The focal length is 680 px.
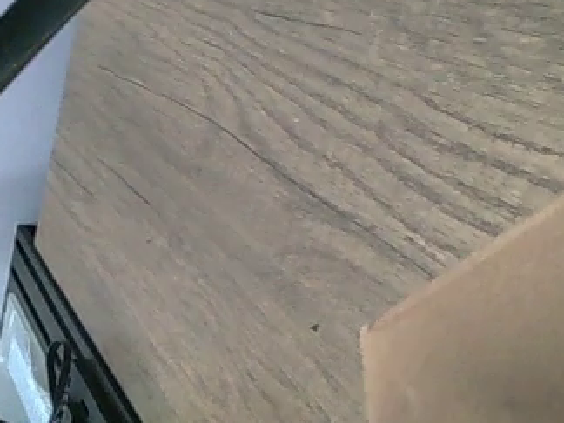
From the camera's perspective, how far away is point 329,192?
0.932ft

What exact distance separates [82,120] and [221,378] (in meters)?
0.260

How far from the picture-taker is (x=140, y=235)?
1.375 ft

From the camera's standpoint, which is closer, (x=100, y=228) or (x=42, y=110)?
(x=100, y=228)

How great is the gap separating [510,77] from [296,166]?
0.103 metres

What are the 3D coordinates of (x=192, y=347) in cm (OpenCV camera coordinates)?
(-4.8, 7.3, 36.0)

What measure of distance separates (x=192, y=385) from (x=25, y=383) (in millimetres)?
295

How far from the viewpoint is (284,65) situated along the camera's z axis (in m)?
0.315

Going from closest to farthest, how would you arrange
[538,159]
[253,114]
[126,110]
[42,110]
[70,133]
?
[538,159] < [253,114] < [126,110] < [70,133] < [42,110]

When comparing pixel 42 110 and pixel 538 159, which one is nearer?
pixel 538 159

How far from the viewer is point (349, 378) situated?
0.267m

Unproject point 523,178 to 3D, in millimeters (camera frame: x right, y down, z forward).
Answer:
(71, -9, 217)

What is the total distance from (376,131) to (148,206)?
0.189 metres

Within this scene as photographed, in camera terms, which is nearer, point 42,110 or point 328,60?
point 328,60

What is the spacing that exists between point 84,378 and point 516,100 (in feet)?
1.134

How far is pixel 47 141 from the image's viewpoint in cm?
61.3

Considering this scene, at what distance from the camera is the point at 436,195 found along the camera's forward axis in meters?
0.242

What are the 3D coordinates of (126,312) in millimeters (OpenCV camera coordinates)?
(-101, 65, 429)

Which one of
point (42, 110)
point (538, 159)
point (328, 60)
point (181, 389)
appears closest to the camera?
point (538, 159)

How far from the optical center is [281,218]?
1.009 feet

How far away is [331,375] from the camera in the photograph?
274 millimetres

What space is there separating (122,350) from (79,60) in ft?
0.766

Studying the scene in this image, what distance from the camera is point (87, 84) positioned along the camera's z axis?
1.658ft
